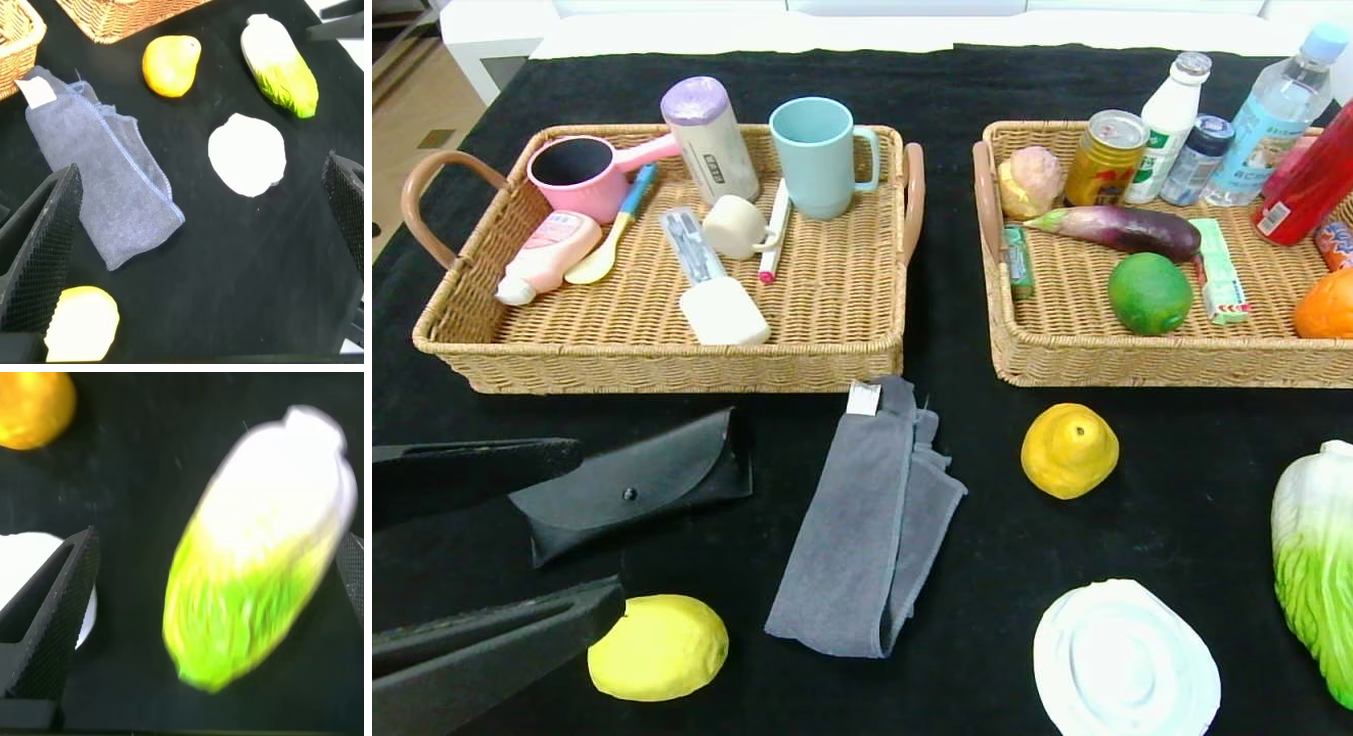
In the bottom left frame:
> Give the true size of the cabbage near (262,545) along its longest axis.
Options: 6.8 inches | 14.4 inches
6.8 inches
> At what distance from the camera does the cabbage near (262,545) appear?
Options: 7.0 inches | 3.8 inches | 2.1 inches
7.0 inches
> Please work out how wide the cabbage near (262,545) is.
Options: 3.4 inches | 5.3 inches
3.4 inches
